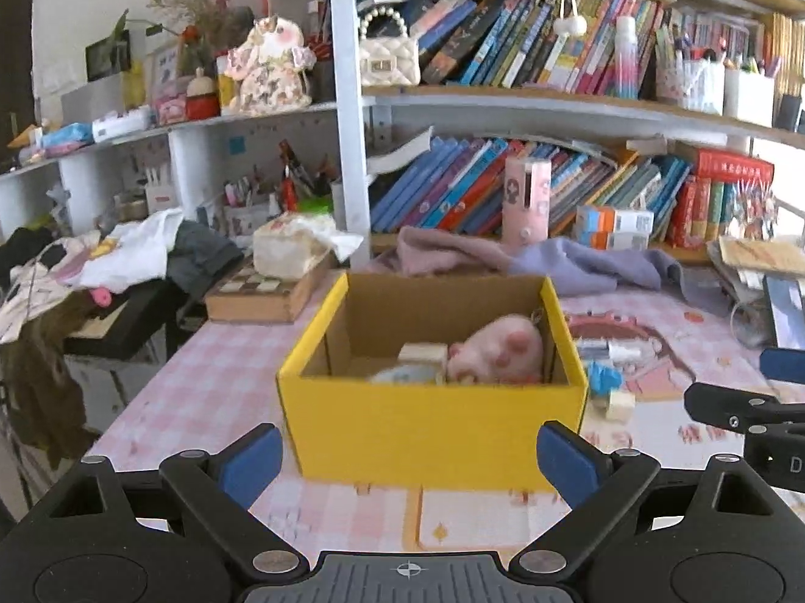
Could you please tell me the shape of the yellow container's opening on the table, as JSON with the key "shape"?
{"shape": "rectangle"}
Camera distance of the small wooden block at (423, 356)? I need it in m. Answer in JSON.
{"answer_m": 0.487}
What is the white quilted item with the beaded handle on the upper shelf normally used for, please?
Carrying small personal belongings
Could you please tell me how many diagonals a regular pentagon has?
A regular pentagon has five diagonals.
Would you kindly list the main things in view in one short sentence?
There is an open box with a pink toy in it, a checked tablecloth, shelves of books, some clothes, a small handbag and a gripper.
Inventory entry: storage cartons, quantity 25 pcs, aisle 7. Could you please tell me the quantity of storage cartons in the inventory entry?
25 pcs
